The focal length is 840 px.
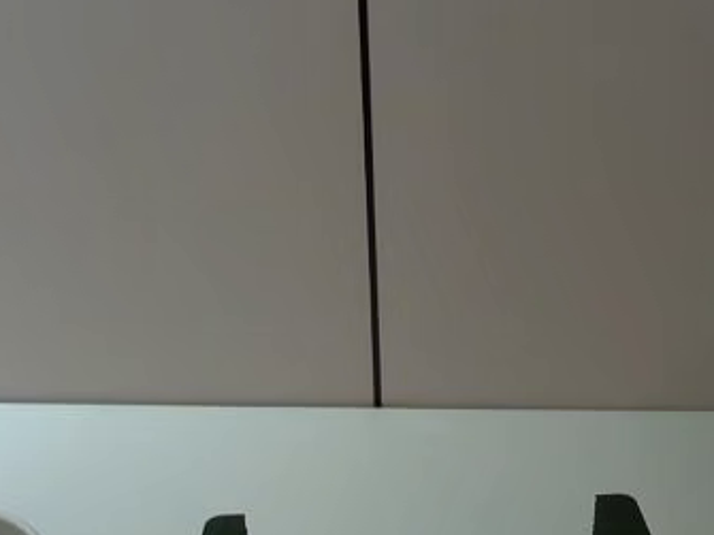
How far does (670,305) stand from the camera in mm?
446

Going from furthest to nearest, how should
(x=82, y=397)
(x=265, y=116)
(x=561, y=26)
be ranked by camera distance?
(x=82, y=397) → (x=265, y=116) → (x=561, y=26)

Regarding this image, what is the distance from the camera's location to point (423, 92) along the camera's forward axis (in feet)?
1.327

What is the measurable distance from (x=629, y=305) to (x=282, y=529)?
0.713 ft

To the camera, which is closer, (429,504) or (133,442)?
(429,504)

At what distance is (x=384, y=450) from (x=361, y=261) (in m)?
0.107

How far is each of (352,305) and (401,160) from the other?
0.090 meters

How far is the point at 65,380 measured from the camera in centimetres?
50.7

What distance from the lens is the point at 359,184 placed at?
1.412ft

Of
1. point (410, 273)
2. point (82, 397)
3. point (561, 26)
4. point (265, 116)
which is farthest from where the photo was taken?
point (82, 397)

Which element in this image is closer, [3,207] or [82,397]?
[3,207]

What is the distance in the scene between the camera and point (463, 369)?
480 millimetres

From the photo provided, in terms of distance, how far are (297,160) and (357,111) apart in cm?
4.0

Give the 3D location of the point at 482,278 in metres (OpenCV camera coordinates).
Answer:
(0.068, 0.006, 0.450)

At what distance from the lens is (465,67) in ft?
1.301

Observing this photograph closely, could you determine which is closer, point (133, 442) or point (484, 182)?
point (484, 182)

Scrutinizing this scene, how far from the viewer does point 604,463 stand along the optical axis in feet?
1.470

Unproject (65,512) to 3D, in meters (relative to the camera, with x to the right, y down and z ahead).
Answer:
(-0.149, 0.126, 0.435)

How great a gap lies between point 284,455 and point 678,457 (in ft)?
0.711

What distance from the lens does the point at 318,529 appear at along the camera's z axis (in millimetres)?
416

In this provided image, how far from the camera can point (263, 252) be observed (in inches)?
17.90

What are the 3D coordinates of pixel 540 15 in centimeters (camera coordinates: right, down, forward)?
(8.4, -11.5, 38.1)
